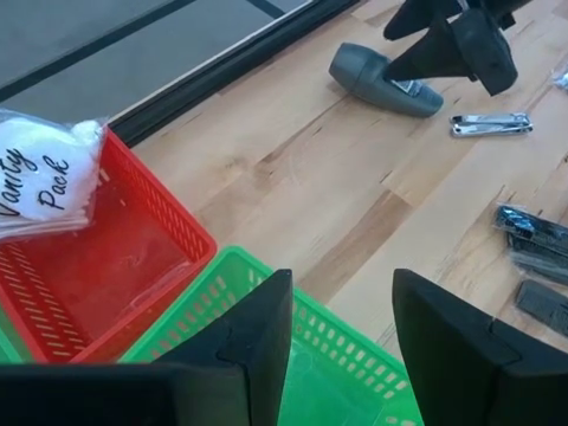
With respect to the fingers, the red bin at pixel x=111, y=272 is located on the left.
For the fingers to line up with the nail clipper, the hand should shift 0.162 meters to the right.
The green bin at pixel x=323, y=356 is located 0.162 meters from the end effector's fingertips.
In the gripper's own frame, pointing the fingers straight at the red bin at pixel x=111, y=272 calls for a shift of 0.162 meters to the left and 0.082 meters down.
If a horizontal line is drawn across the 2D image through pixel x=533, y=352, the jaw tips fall above it.
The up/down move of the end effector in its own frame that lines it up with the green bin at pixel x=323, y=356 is 0.119 meters down.
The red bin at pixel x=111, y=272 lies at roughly 0.286 meters from the camera.
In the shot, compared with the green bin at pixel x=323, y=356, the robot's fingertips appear higher.
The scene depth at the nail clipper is 0.372 meters.
